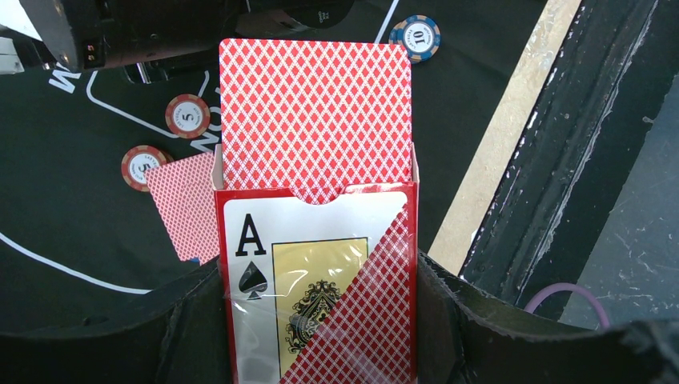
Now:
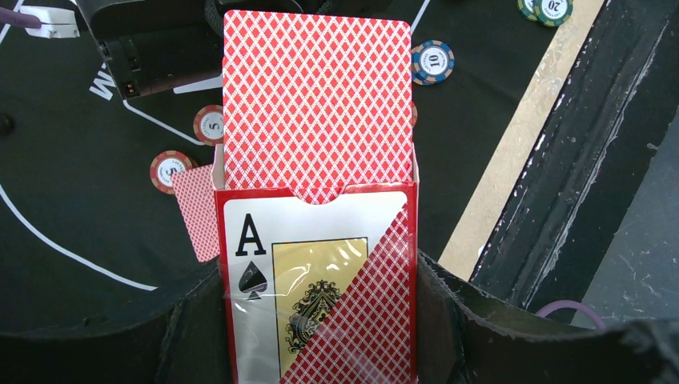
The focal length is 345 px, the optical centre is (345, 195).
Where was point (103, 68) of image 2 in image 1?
[62, 58]
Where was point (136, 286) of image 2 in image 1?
[117, 289]
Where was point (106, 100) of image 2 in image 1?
[68, 93]
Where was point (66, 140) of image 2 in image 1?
[27, 138]
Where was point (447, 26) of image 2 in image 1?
[431, 0]
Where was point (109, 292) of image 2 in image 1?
[88, 297]
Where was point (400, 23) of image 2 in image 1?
moved
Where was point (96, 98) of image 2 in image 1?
[57, 92]
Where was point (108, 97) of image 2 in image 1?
[70, 89]
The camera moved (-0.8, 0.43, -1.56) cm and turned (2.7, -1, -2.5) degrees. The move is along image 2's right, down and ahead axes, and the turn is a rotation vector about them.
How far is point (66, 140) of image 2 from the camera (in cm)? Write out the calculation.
Same point in image 1: (27, 138)
Lens distortion: small
Without the rotation = (27, 138) rotated by (-2.7, 1, 2.5) degrees = (43, 142)
Disparity in x = 43 - 66 = -23 px
Pixels from centre = 43 - 345 = -302 px
Depth = (focal length * move right - pixels from centre * move ahead) / disparity = (345 * (-0.8) - (-302) * (-1.56)) / (-23) = (-276 - 471.12) / (-23) = -747.12 / (-23) = 32.5 cm
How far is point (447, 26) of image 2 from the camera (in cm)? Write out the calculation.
Same point in image 1: (431, 0)
Lens distortion: small
Without the rotation = (431, 0) rotated by (-2.7, 1, 2.5) degrees = (443, 24)
Disparity in x = 443 - 447 = -4 px, too small to triangulate
Depth ~ 34.1 cm
